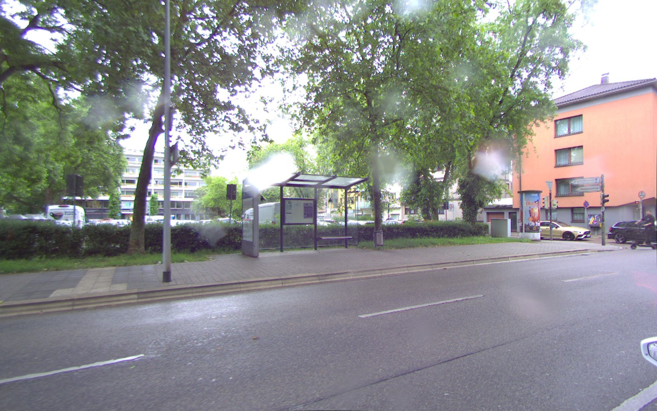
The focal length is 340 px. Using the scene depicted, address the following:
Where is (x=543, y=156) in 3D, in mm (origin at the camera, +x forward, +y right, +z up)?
(33576, 21189, 4892)

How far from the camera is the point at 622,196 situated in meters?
28.4

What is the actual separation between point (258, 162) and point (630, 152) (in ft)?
125

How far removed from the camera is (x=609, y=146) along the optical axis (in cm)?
2912

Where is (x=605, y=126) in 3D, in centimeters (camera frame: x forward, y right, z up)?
(2942, 2395, 683)

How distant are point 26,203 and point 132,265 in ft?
269

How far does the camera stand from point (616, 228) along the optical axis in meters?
21.4

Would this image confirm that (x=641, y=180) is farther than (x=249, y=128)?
Yes

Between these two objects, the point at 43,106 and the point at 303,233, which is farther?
the point at 43,106

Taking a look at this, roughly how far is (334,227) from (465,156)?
1004 cm

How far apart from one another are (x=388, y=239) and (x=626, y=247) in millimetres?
11441

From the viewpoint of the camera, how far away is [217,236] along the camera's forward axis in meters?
13.6

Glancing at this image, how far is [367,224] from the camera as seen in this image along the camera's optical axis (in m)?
17.7

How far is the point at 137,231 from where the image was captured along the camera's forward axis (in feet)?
36.6

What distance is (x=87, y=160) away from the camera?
168 ft

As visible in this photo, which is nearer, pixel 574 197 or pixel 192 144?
pixel 192 144

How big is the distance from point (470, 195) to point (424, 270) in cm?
1352

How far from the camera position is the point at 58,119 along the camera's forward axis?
19954mm

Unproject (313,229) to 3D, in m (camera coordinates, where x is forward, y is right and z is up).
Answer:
(16.00, -0.80, -1.01)

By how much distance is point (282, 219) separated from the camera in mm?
13162

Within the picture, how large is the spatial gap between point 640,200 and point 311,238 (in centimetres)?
2953

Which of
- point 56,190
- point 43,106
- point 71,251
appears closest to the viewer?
point 71,251

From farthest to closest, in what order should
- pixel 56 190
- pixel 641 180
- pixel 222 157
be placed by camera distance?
pixel 56 190, pixel 641 180, pixel 222 157
